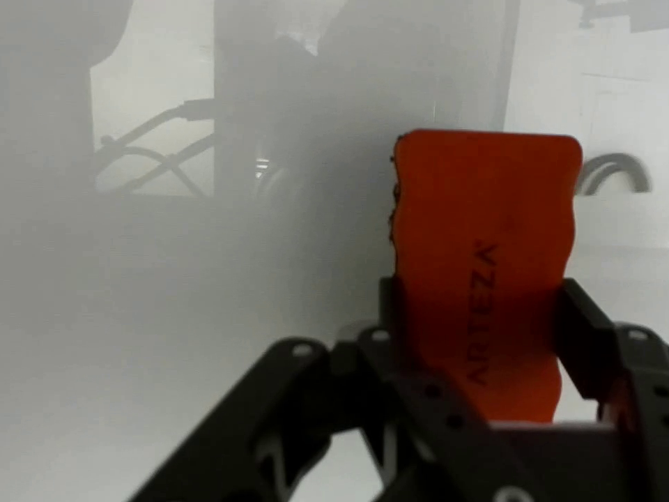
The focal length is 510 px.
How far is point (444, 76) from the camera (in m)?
0.189
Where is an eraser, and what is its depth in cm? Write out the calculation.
Position in the image: (486, 210)
Edge pixels: (395, 271), (561, 279)
Apparent size = sqrt((561 - 395)^2 + (279 - 271)^2) = 166 px
Actual size: about 5.0 cm
Distance = focal length * actual size / apparent size = 510 * 5.0 / 166 = 15.4 cm
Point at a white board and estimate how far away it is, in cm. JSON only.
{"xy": [141, 314], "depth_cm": 19.8}
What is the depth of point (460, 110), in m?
0.193
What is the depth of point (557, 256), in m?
0.151
